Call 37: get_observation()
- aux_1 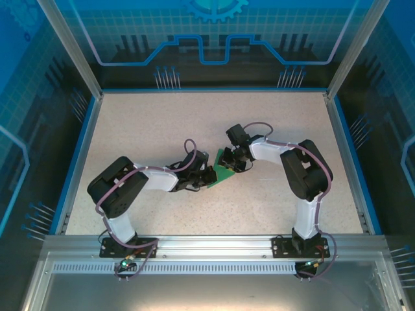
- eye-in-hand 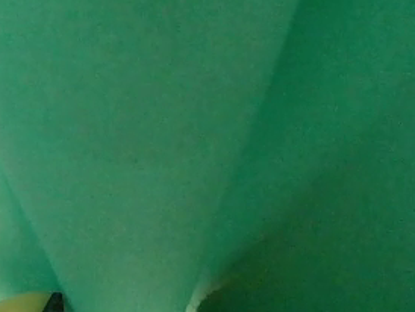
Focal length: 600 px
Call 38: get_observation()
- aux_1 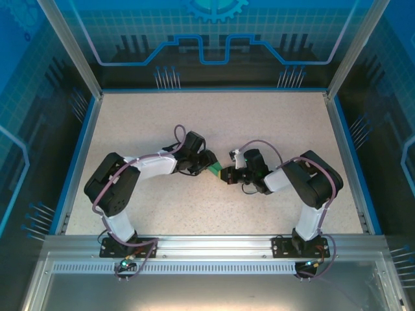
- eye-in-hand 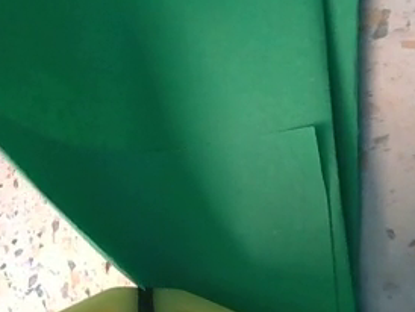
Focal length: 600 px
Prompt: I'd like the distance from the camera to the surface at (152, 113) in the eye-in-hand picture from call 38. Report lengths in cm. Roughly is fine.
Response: around 12 cm

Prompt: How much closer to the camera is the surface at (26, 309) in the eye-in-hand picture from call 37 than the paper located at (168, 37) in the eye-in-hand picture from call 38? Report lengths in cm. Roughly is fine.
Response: 3 cm

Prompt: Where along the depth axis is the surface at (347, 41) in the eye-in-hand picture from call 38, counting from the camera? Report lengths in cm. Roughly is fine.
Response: around 9 cm

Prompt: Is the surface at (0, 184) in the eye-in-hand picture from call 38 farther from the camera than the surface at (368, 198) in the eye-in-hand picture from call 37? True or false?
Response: true

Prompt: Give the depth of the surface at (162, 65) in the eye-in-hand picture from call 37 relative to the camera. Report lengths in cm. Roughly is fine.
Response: around 7 cm

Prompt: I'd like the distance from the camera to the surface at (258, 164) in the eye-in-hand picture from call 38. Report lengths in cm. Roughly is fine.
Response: around 10 cm

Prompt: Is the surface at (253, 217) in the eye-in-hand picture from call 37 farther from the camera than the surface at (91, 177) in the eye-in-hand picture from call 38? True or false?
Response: false

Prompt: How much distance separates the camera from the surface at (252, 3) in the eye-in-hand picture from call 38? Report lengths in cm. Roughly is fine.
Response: around 10 cm

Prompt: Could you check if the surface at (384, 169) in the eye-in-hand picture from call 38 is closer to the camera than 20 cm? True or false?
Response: true

